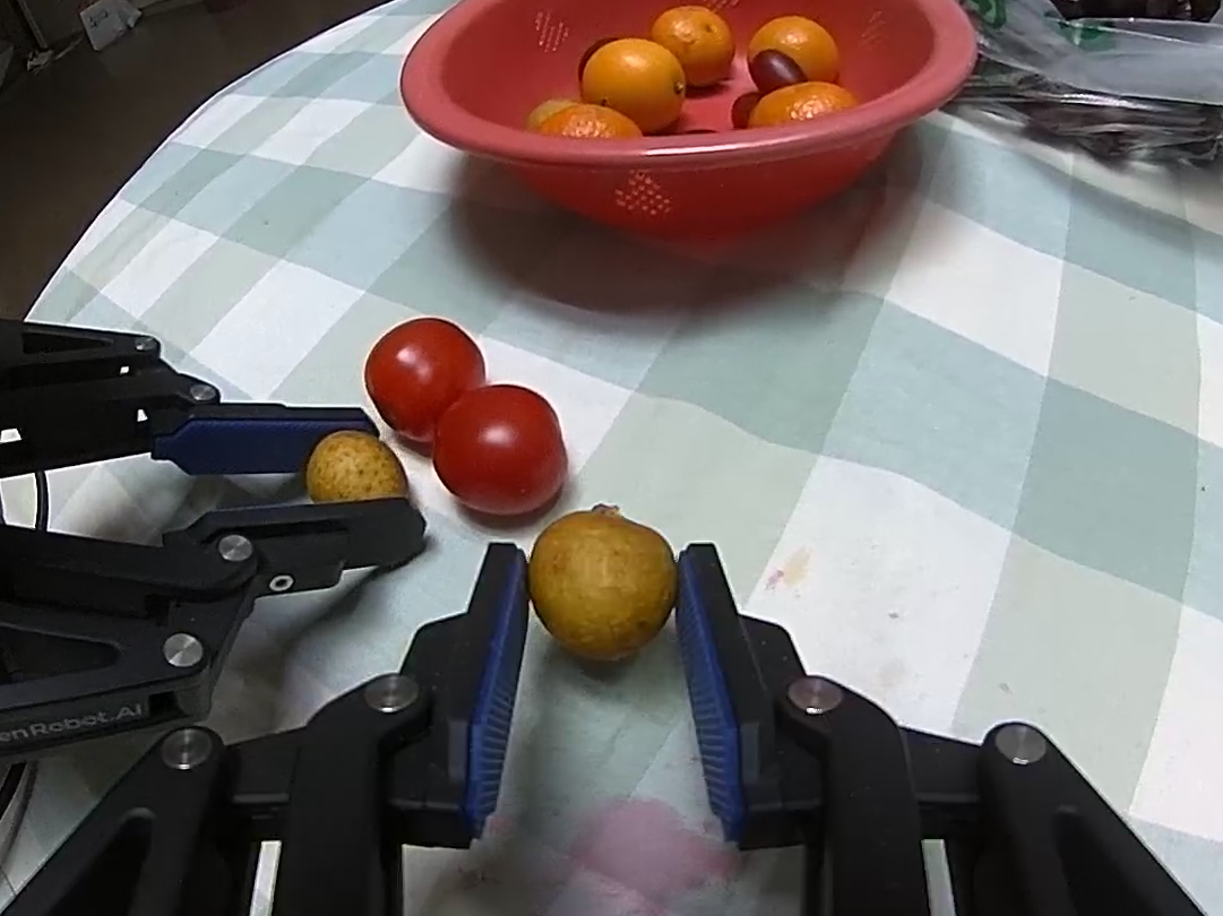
breadth of the small round yellow-brown fruit at [599, 571]: 2.6 centimetres
distance between the pink stain at [637, 841] and the red bowl at [505, 50]: 26.9 centimetres
range to the pink stain at [637, 841]: 11.6 centimetres
